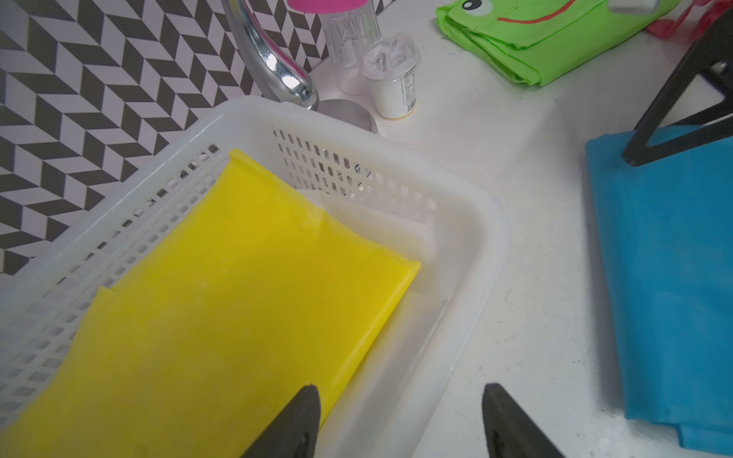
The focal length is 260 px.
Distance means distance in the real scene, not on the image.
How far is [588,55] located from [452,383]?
1.234ft

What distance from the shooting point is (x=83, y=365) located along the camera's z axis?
18.3cm

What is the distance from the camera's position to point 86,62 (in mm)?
261

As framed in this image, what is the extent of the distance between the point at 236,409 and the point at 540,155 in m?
0.343

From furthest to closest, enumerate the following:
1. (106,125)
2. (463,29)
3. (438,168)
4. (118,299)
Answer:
(463,29) → (106,125) → (118,299) → (438,168)

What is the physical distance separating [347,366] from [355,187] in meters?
0.121

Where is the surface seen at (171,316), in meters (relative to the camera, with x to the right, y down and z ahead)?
(-0.164, 0.059, 0.202)

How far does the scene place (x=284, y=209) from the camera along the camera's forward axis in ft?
0.731

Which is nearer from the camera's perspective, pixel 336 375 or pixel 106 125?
pixel 336 375

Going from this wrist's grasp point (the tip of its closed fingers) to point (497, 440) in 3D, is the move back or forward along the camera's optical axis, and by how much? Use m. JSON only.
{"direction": "back", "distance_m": 0.020}

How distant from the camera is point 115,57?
0.273 m

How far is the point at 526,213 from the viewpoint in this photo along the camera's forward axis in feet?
0.803

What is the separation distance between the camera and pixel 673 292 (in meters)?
0.180

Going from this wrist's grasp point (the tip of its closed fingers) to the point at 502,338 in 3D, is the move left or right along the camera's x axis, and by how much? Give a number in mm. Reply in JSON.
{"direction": "right", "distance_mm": 97}

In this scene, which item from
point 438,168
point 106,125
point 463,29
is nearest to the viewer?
point 438,168

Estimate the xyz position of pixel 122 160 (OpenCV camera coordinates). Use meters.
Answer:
(-0.310, -0.087, 0.309)

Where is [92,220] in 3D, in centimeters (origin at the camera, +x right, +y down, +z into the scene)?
(-21.4, -1.2, 19.1)

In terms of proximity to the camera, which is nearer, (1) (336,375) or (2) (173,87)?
(1) (336,375)

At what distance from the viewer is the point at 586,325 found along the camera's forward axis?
196 millimetres

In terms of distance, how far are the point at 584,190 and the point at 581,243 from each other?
55mm

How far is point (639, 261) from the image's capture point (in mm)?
192

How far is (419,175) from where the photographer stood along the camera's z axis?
0.511 feet

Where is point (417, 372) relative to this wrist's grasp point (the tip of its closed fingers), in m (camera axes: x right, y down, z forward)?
(0.018, 0.007, 0.022)

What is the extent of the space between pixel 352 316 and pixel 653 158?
25.1 cm

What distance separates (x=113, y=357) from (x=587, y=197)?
16.17 inches

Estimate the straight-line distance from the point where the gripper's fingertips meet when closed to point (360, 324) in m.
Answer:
0.086

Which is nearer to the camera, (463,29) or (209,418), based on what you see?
(209,418)
